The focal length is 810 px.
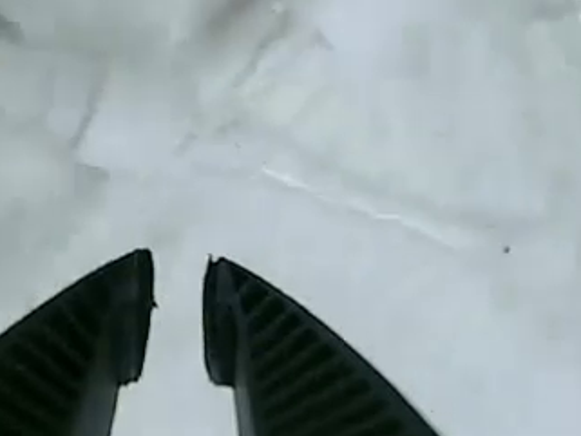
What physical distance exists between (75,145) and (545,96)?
110 millimetres

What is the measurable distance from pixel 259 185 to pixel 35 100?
5.6 centimetres

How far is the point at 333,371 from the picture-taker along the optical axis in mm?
113

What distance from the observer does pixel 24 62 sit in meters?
0.175

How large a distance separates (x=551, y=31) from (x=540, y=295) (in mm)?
66

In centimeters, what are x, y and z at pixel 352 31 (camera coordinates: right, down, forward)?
(1.4, -4.2, 18.3)

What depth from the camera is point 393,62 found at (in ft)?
0.616

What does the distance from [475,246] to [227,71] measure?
2.98 inches

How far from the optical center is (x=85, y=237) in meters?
0.192

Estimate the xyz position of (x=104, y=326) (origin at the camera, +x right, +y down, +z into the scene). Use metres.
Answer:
(-0.028, 0.016, 0.119)

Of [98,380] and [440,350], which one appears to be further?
[440,350]

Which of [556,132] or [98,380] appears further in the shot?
[556,132]

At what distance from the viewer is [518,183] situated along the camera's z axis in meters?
0.204

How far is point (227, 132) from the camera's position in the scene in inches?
7.45

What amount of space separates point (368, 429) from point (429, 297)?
0.112m

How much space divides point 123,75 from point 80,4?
18mm

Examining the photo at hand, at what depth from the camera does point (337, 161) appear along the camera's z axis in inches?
7.69

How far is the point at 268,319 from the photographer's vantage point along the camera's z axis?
0.125m

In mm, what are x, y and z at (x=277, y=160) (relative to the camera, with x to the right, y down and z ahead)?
(-3, -14, 193)

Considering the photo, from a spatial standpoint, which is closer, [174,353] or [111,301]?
[111,301]

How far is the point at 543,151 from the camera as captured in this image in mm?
201
